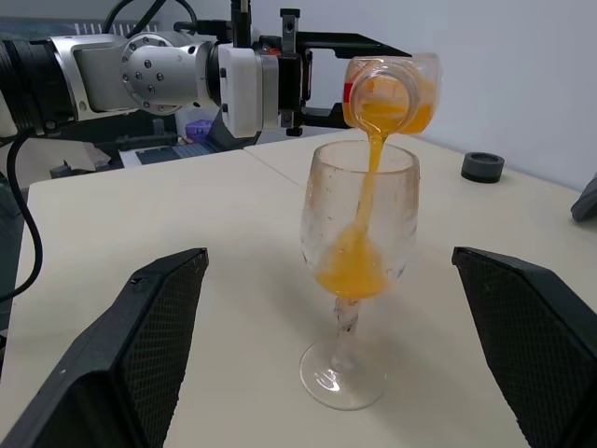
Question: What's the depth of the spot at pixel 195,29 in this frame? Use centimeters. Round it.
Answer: About 26 cm

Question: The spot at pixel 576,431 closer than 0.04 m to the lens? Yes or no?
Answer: No

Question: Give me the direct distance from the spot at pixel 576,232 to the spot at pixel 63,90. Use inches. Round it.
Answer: About 22 in

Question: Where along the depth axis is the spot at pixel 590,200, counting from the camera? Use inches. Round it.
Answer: About 18 in

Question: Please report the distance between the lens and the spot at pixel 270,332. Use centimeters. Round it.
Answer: About 31 cm

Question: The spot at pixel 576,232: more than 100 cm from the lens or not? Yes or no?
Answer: No

